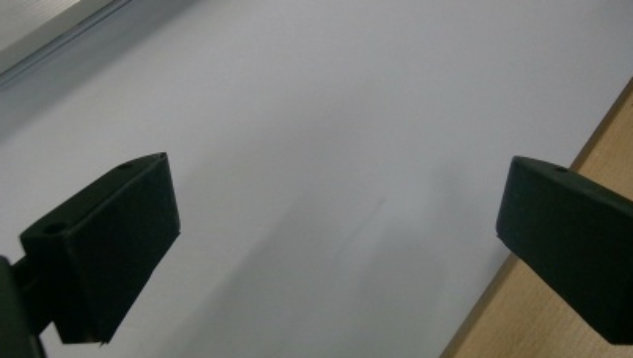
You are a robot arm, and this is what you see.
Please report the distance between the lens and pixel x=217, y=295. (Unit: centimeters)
12.0 cm
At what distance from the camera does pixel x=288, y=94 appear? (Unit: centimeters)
16.1 cm
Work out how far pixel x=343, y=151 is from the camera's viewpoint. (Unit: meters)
0.143 m
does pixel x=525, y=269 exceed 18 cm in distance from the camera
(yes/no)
No
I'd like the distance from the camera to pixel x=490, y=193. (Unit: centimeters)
12.7 cm
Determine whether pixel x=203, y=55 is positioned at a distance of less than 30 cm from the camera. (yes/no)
Yes
